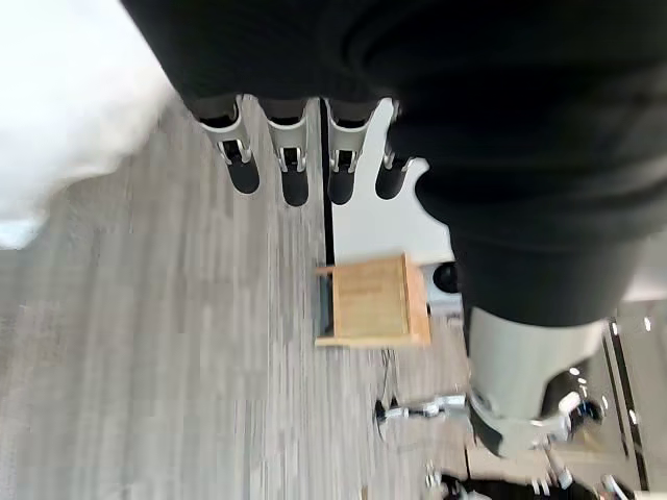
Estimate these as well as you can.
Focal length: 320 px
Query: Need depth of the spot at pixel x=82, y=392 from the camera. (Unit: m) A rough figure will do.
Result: Approximately 0.60 metres.
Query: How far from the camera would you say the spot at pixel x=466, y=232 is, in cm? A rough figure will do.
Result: Approximately 8 centimetres.
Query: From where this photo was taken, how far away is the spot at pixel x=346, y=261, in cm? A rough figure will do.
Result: Approximately 154 centimetres.
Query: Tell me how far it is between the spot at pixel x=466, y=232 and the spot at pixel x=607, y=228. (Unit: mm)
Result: Approximately 26 millimetres.
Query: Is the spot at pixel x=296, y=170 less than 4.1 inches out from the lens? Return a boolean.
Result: False
